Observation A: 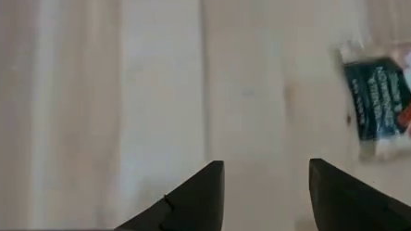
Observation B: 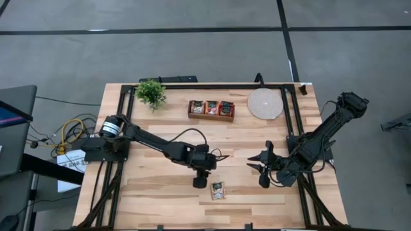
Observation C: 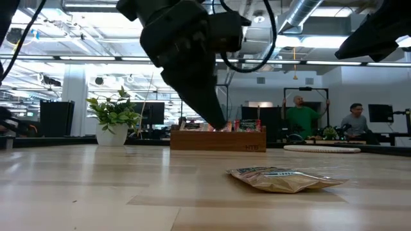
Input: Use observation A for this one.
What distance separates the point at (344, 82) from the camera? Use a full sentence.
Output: The point at (344, 82) has a depth from the camera of 0.157 m.
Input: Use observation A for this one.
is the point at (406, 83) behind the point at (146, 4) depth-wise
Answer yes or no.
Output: no
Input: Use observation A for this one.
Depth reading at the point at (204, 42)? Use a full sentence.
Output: The depth of the point at (204, 42) is 0.166 m.
